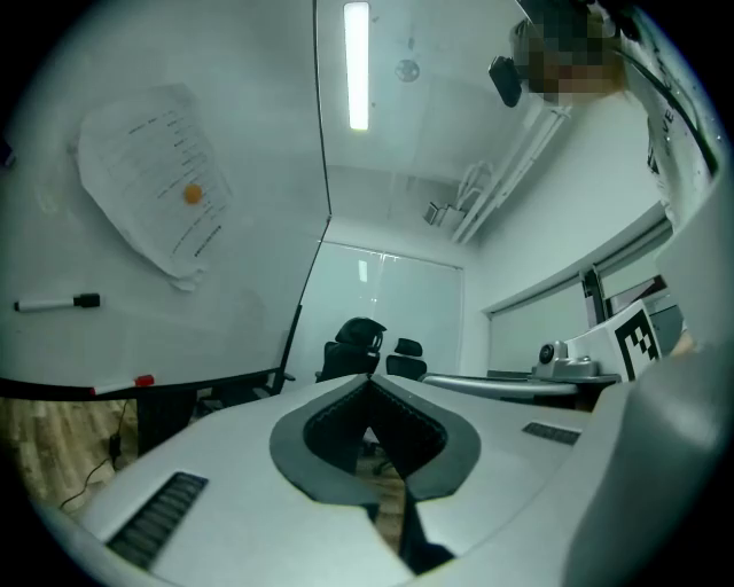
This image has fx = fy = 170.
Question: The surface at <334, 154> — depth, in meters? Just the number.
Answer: 2.530

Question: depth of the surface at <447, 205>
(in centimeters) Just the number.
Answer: 238.9

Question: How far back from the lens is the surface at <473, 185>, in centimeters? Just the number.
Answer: 190.3

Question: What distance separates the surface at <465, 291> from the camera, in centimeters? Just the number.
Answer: 231.9

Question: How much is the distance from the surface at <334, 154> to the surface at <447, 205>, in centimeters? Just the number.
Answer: 210.9

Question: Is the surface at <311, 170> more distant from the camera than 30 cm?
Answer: Yes

